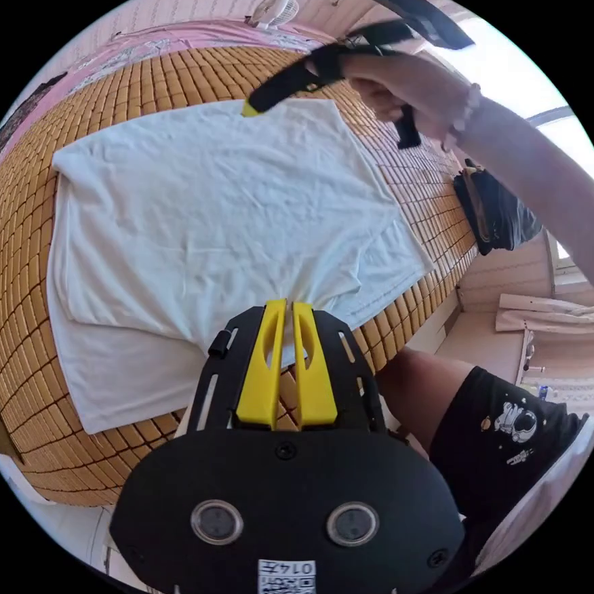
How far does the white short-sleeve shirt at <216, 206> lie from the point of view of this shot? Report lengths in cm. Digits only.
16.7
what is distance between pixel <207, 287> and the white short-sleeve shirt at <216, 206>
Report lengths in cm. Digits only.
8.2
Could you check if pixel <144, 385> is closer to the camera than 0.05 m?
No
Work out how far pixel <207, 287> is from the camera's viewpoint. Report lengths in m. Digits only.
0.157
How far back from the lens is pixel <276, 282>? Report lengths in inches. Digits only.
7.2
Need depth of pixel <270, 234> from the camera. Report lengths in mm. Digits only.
185
